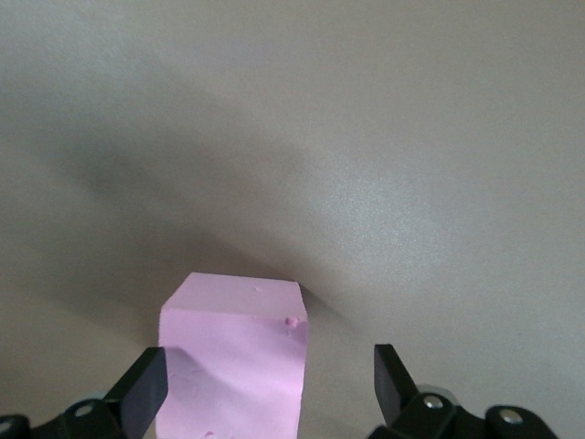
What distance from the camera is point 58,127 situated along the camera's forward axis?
19.0 cm

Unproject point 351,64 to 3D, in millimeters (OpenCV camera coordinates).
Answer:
(31, -86, 194)

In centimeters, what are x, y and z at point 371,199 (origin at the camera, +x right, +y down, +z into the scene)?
(4.4, -1.2, 20.3)

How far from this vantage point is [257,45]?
0.624ft

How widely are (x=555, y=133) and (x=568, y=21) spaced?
0.201 ft

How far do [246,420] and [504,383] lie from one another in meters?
0.169

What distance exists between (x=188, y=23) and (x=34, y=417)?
0.244 metres

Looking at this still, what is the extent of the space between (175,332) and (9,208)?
0.422 ft

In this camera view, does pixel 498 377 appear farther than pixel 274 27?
Yes

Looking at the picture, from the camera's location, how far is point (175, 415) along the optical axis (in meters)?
0.152

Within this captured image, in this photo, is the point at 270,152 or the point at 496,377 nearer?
the point at 270,152

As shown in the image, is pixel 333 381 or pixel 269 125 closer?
pixel 269 125

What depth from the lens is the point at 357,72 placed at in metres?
0.194

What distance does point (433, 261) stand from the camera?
210 millimetres

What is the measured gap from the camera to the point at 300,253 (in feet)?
0.673

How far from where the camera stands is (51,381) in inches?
8.14

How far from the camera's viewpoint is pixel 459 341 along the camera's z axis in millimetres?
217

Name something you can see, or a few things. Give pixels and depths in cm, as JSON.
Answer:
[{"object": "pale pink block", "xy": [233, 366], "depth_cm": 15.1}]
